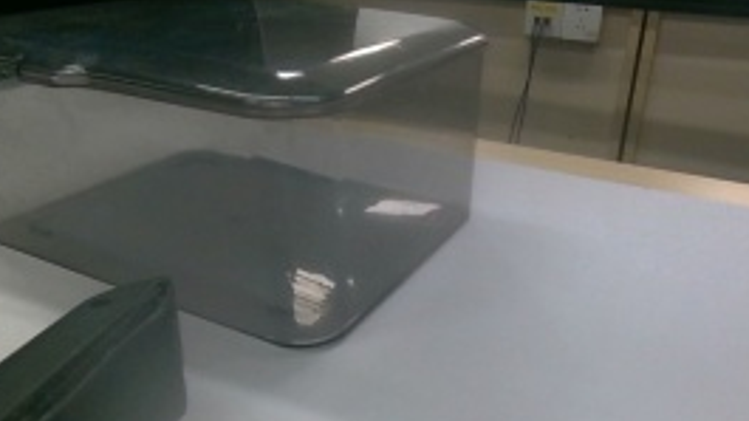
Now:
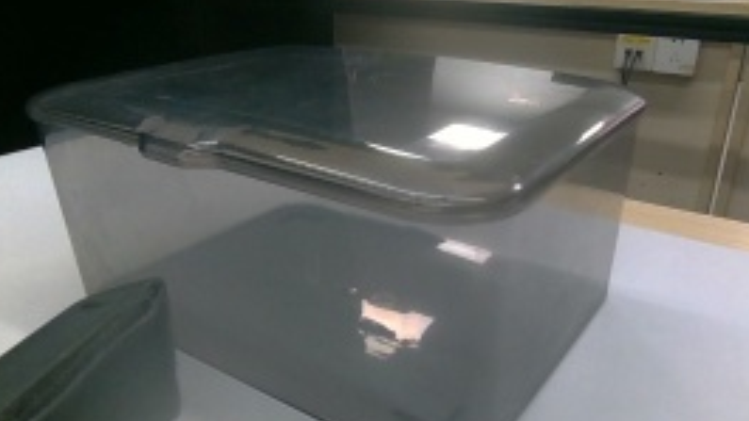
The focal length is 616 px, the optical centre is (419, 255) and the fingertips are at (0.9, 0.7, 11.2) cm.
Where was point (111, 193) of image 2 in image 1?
out of view
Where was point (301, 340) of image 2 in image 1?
[177, 245]
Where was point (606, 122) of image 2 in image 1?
[447, 49]
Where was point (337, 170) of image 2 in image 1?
[190, 81]
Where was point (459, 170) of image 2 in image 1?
[297, 77]
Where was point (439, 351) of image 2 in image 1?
[291, 240]
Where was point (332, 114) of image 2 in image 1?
[194, 41]
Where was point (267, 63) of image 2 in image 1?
[148, 8]
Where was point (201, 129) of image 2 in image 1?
[72, 55]
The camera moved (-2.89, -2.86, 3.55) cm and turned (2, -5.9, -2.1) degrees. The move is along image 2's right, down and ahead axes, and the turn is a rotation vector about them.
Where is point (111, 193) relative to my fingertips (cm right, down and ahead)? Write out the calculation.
Same point in image 1: out of view, so can't triangulate
Depth ~ 24.8 cm
Right of the camera = (x - centre x) * depth / focal length = (111 - 419) * 24.8 / 616 = -12.4 cm
Down from the camera = (y - centre y) * depth / focal length = (193 - 255) * 24.8 / 616 = -2.5 cm
From the fingertips = (right, down, depth) - fingertips = (-12.4, -2.5, 24.8) - (0.9, 0.7, 11.2) = (-13.3, -3.2, 13.6) cm
Between the fingers? no
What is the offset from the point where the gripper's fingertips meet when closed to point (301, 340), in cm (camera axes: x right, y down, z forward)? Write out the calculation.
Same point in image 1: (177, 245)
Lens distortion: small
Without the rotation = (177, 245) rotated by (-2, 5.9, 2.1) degrees = (248, 259)
Shift in y = 259 - 340 = -81 px
Pixels from centre = 259 - 255 = 4 px
Depth = (focal length * move down - pixels from centre * move ahead) / shift = (616 * (-2.86) - 4 * 3.55) / (-81) = (-1761.76 - 14.2) / (-81) = -1775.96 / (-81) = 21.9 cm
Right of the camera = (x - centre x) * depth / focal length = (301 - 419) * 21.9 / 616 = -4.2 cm
Down from the camera = (y - centre y) * depth / focal length = (340 - 255) * 21.9 / 616 = 3.0 cm
From the fingertips = (right, down, depth) - fingertips = (-4.2, 3.0, 21.9) - (0.9, 0.7, 11.2) = (-5.1, 2.3, 10.7) cm
Between the fingers? no
